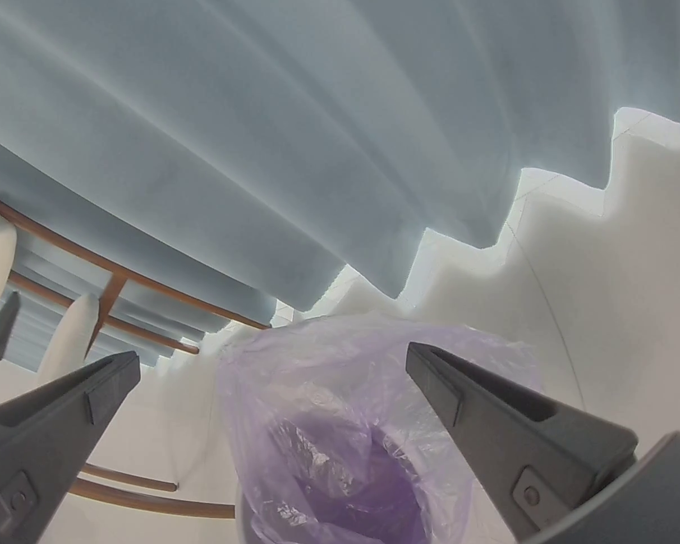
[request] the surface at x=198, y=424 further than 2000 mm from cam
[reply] nope
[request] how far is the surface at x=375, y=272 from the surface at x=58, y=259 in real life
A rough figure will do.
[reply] 662 mm
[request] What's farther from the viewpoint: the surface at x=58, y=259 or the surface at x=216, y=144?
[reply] the surface at x=58, y=259
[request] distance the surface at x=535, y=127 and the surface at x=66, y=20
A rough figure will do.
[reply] 543 mm
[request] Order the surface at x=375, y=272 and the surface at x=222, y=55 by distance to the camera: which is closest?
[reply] the surface at x=222, y=55
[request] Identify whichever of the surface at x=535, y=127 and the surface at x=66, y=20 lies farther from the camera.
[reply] the surface at x=535, y=127
